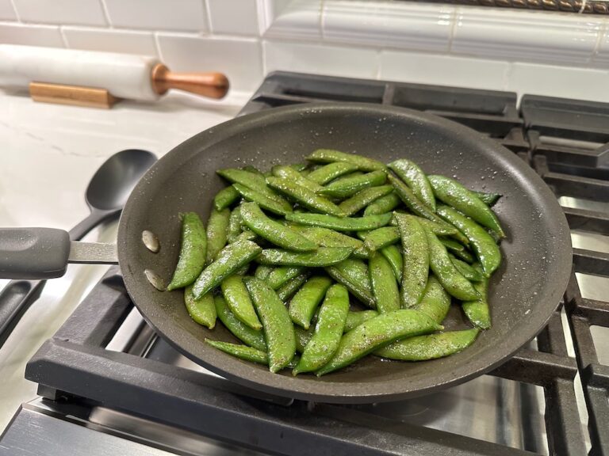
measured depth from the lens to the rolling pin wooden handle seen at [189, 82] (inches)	25
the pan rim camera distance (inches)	13
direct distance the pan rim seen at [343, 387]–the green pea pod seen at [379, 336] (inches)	2
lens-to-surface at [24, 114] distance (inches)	27
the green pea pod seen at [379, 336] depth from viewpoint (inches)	15
